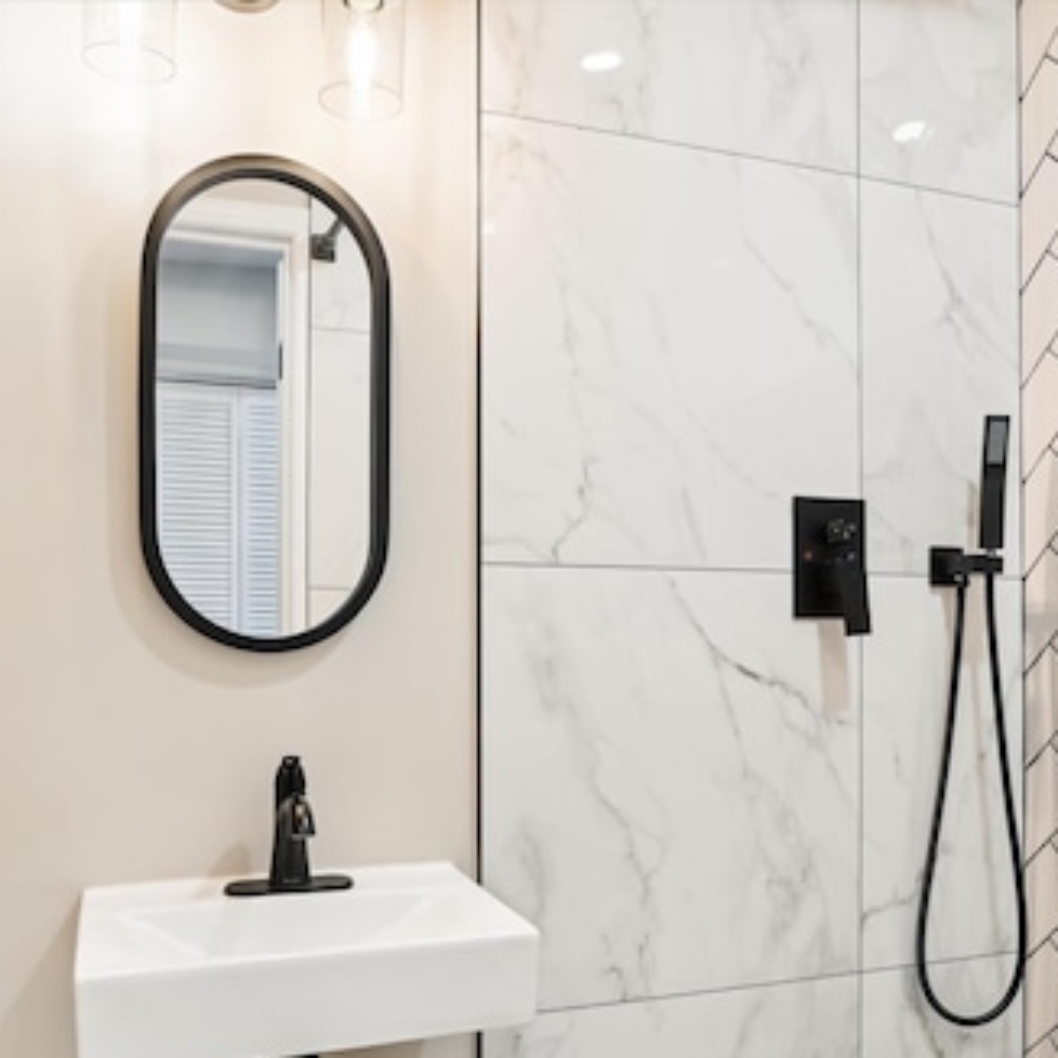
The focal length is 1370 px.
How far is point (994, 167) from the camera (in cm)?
181.2
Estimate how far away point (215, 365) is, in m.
1.466
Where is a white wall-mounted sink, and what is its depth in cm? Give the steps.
Position in the image: (293, 968)
Endpoints: (73, 988), (537, 949)
Size in pixels = sqrt((537 - 73)^2 + (988 - 949)^2) = 466 px
Physical size: about 44.6 cm
Distance = focal length * physical size / size in pixels = 1370 * 44.6 / 466 = 131.1 cm
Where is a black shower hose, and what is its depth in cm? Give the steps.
Position in the image: (939, 812)
Endpoints: (965, 576), (968, 1023)
Size in pixels = sqrt((968 - 965)^2 + (1023 - 576)^2) = 447 px
Physical size: about 58.4 cm
Distance = focal length * physical size / size in pixels = 1370 * 58.4 / 447 = 179.0 cm
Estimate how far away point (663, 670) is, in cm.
165.1
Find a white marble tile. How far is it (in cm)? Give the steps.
Position in the image: (660, 352)
Endpoints: (647, 144), (673, 559)
Size in pixels = sqrt((673 - 647)^2 + (559 - 144)^2) = 416 px
Physical size: about 49.8 cm
Distance = focal length * physical size / size in pixels = 1370 * 49.8 / 416 = 164.0 cm
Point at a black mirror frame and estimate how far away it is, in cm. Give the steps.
Position in the image: (150, 407)
Endpoints: (254, 154), (261, 647)
Size in pixels = sqrt((261 - 254)^2 + (647 - 154)^2) = 493 px
Physical size: about 53.5 cm
Distance = focal length * physical size / size in pixels = 1370 * 53.5 / 493 = 148.7 cm
